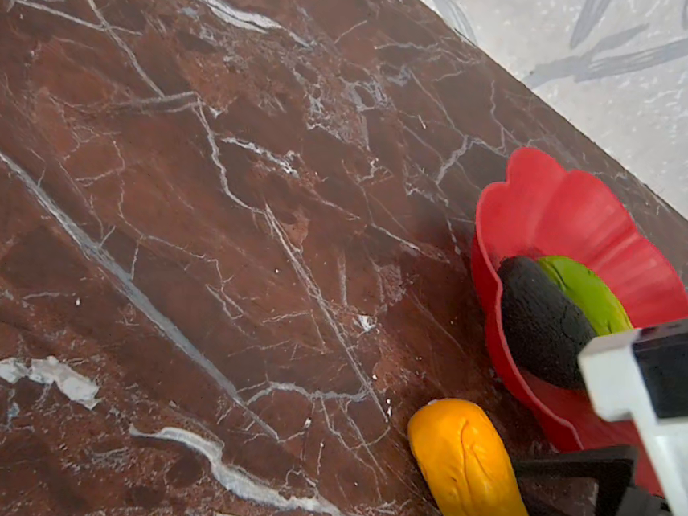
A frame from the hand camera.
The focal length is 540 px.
Which sits closer to the camera, the dark avocado near (x=541, y=325) or the red fruit bowl near (x=565, y=208), in this frame?

dark avocado

If you measured straight from the red fruit bowl near (x=565, y=208) to the dark avocado near (x=541, y=325) with a ruler, what would you get? Answer in meters. Leave out the unit.

0.140

In this image, is the surface at (x=387, y=120) over 1 m away from the camera? (yes/no)

no

In terms of depth, which comes first from the camera: the surface at (x=677, y=491) or the surface at (x=672, y=237)?

surface at (x=677, y=491)

depth of the surface at (x=387, y=53)
Answer in meters. Leave out the unit.

0.493

